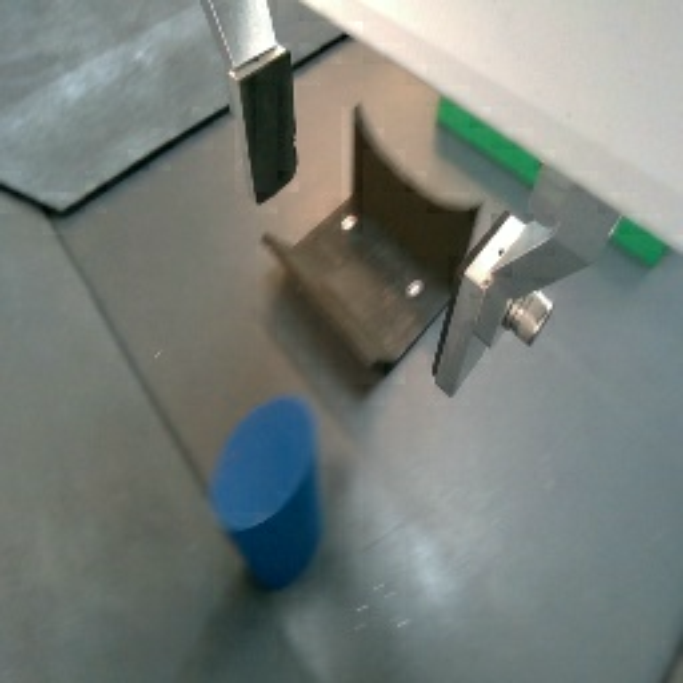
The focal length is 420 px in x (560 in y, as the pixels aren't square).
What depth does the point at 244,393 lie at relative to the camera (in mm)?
309

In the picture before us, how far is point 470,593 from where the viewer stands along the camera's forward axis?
0.249 metres

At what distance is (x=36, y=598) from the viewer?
6.94 inches

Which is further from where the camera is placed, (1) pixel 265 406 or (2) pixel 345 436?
(2) pixel 345 436

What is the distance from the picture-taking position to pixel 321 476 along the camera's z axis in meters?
0.282

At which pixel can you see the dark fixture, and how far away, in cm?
(388, 260), 35.1 cm

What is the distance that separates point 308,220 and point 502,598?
272 mm

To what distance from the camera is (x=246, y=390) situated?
310mm

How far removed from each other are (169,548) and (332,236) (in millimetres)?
224

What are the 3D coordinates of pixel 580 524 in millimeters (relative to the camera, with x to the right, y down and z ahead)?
(159, 88, 265)

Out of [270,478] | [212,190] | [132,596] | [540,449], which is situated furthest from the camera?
[212,190]

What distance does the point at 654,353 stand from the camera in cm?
31.8

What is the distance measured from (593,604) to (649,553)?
0.047m

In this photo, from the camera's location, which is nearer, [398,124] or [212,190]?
[212,190]

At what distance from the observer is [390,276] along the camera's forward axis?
343 millimetres

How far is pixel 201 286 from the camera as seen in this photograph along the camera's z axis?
0.352m

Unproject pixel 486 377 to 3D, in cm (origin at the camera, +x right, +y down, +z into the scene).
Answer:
(11.5, 2.0, 31.2)

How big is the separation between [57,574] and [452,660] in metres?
0.207
